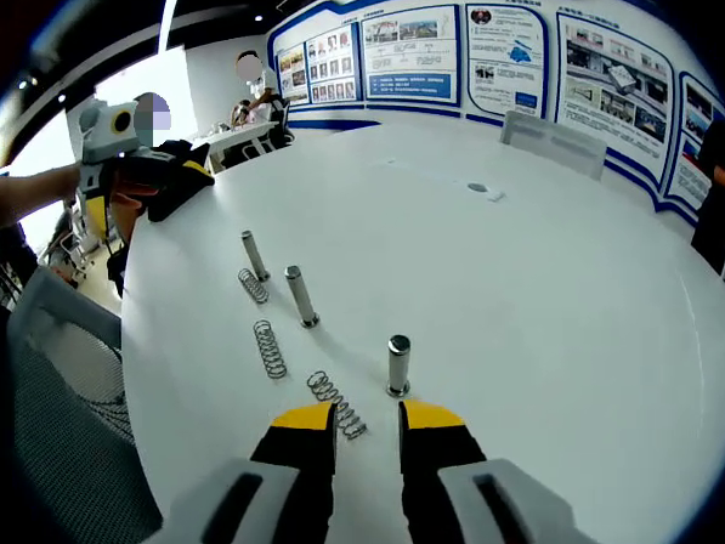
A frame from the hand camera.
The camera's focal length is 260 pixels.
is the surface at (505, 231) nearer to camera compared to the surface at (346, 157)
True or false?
True
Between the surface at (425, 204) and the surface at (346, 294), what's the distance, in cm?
roughly 21 centimetres
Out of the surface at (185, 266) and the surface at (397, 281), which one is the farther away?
The farther one is the surface at (185, 266).
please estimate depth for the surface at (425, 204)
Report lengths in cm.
Estimated at 37 centimetres.
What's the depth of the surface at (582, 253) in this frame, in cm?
I'd say 26 centimetres.
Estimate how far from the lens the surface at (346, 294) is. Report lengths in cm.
That's 24 centimetres.
